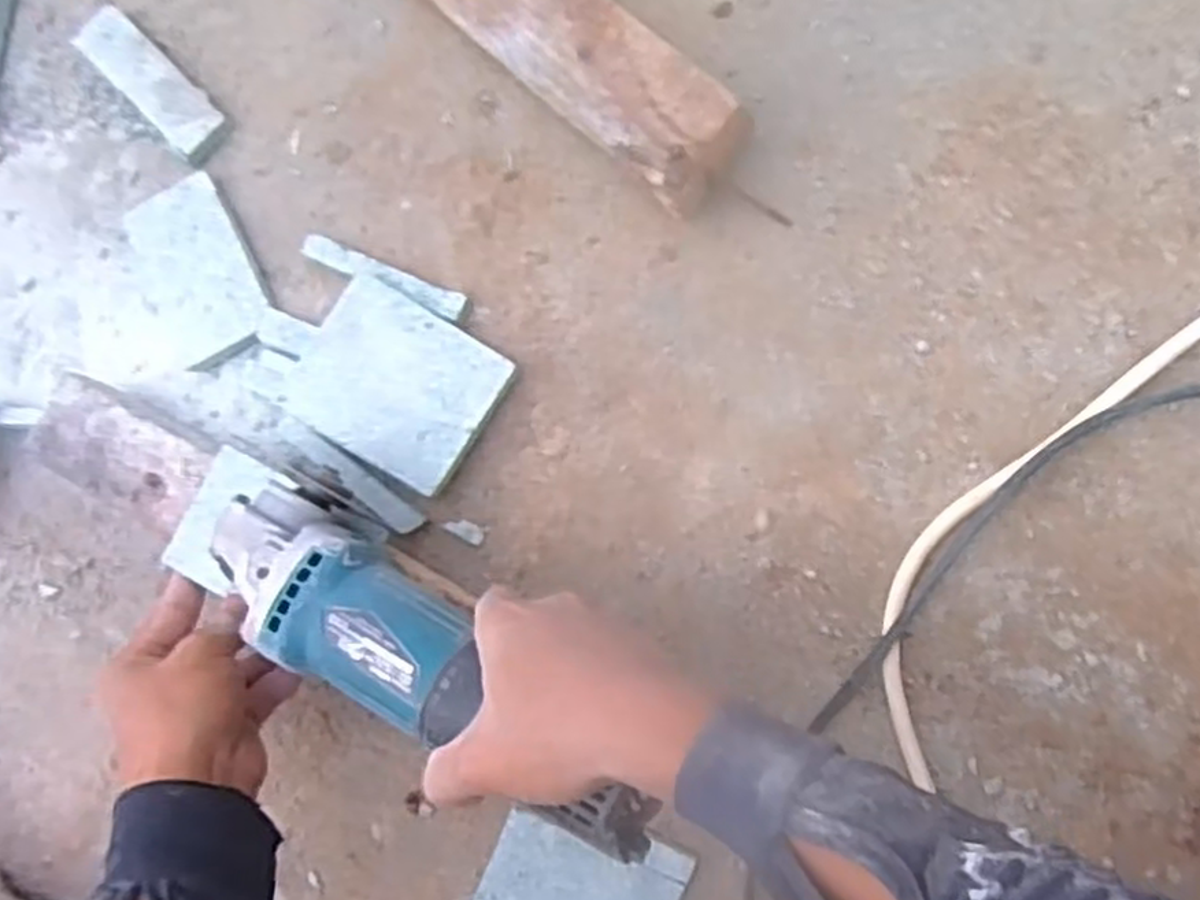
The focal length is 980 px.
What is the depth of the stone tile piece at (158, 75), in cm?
56.1
